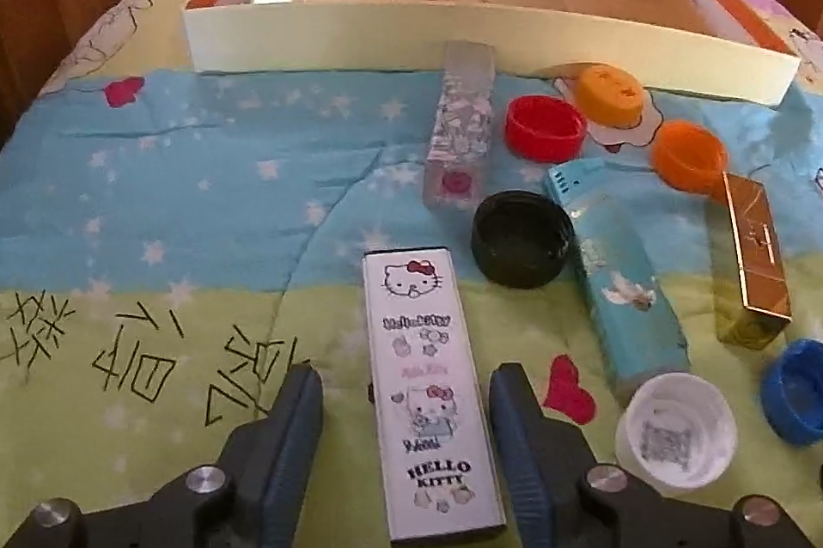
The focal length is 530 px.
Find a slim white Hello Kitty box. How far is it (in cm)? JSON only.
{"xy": [429, 415], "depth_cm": 11.3}
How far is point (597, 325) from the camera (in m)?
0.137
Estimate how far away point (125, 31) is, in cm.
24.7
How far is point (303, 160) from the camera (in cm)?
18.1
